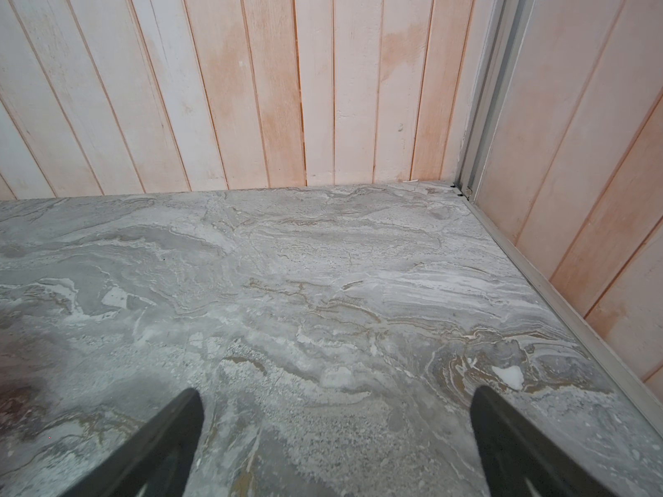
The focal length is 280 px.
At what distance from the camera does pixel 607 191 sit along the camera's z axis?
0.897 ft

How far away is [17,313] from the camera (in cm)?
26.9

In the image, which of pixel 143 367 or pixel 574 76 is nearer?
pixel 143 367

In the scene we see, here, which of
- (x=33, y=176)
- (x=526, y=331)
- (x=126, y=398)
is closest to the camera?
(x=126, y=398)

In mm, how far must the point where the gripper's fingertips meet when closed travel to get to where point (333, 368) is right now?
128

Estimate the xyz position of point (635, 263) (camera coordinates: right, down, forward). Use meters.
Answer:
(0.281, 0.013, 0.253)

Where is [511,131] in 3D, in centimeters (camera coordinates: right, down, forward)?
(25.8, -15.7, 39.2)

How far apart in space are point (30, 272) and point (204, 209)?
193 mm

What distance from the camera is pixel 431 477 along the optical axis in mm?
165

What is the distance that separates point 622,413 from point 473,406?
0.181 meters

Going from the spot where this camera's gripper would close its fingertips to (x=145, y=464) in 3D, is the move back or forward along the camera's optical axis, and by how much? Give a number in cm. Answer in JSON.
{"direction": "back", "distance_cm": 3.1}

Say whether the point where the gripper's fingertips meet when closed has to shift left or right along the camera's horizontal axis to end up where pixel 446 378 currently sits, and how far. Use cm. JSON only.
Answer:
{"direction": "right", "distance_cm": 8.6}

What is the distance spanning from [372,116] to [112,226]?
0.403m

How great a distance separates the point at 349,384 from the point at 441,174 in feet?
1.331

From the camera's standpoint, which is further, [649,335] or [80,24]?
[80,24]

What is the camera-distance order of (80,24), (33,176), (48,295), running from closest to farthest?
(48,295)
(80,24)
(33,176)

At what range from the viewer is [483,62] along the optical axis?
402 mm

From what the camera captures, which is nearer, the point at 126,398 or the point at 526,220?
the point at 126,398

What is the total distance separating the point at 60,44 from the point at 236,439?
0.510m

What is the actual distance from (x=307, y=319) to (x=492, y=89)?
0.405 meters

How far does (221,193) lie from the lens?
440 mm

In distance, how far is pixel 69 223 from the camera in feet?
1.266

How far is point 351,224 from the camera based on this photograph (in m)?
0.366

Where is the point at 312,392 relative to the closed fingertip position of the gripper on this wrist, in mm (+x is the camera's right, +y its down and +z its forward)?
(-14, 49, 109)

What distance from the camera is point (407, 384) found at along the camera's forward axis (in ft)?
0.677

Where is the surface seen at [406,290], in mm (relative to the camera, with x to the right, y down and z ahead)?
(74, 39, 275)

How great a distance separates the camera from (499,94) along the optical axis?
398mm
